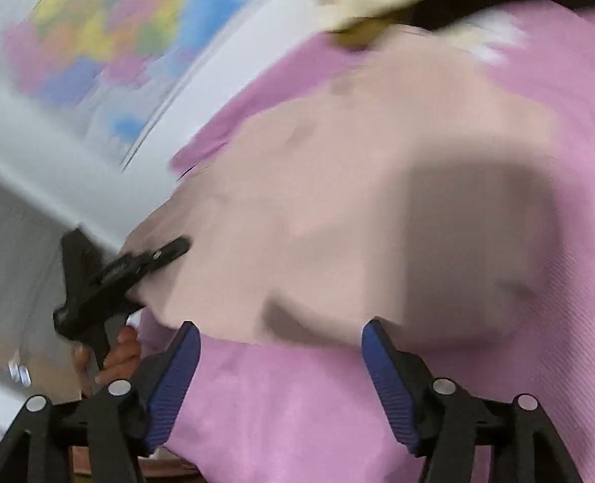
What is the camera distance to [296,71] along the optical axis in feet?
1.470

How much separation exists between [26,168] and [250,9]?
125.2 centimetres

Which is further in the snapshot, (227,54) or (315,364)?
(227,54)

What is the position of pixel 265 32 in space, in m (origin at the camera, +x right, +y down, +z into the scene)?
(-0.046, -0.334, 0.409)

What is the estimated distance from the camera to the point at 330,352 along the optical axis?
173 millimetres

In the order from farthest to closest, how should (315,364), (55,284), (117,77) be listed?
1. (55,284)
2. (117,77)
3. (315,364)

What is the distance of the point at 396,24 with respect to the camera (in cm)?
24.9

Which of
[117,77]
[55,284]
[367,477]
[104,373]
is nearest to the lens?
[367,477]

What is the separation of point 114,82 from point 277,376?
685 mm

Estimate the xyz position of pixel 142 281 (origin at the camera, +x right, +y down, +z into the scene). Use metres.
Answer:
(-0.166, 0.042, 0.300)

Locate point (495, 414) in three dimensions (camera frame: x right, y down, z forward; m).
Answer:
(0.057, 0.048, 0.064)

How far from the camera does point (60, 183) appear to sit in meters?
1.003

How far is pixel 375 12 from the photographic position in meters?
0.243

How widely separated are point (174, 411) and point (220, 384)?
152 mm

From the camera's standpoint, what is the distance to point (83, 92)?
55.7cm

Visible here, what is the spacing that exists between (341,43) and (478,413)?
14.73 inches

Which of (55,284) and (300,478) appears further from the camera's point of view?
(55,284)

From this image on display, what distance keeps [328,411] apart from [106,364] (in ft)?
0.776

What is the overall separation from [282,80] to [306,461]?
514 mm

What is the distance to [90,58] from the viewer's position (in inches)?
18.28

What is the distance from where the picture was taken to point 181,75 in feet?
1.668

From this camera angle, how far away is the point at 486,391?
0.330 feet

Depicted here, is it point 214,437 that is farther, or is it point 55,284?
point 55,284
